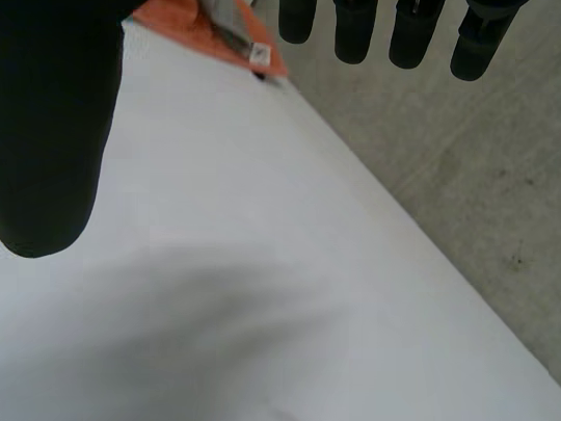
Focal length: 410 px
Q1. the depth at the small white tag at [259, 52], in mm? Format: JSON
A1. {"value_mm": 710}

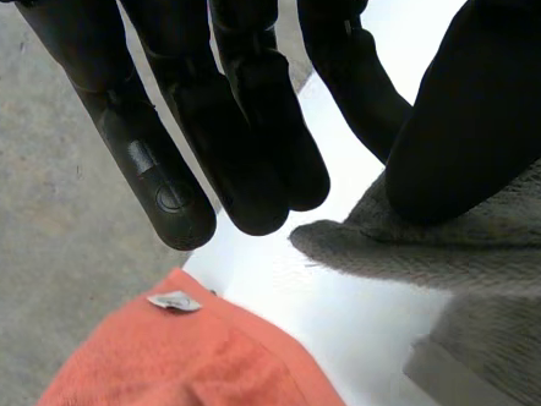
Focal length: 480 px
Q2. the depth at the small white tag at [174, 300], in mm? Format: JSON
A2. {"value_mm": 427}

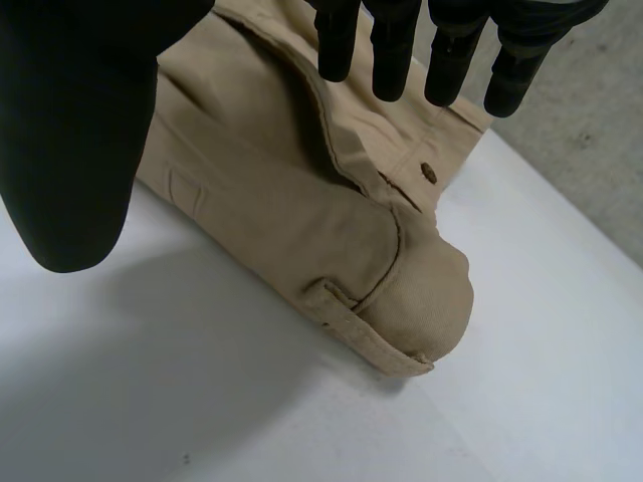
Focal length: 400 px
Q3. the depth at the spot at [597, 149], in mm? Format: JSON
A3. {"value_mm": 558}

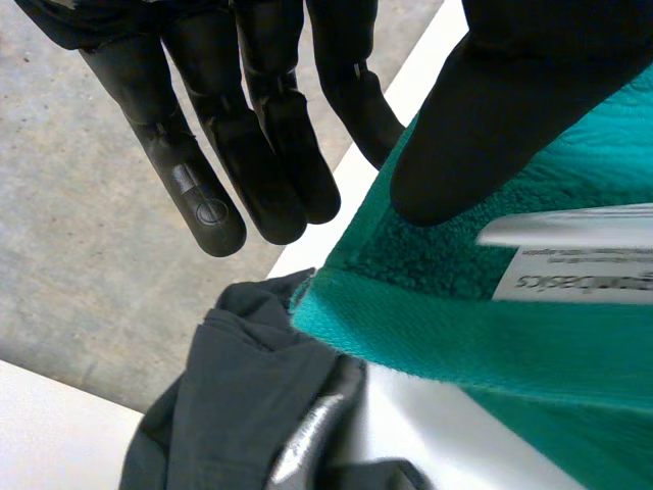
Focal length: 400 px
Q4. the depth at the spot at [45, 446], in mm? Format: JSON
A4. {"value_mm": 438}

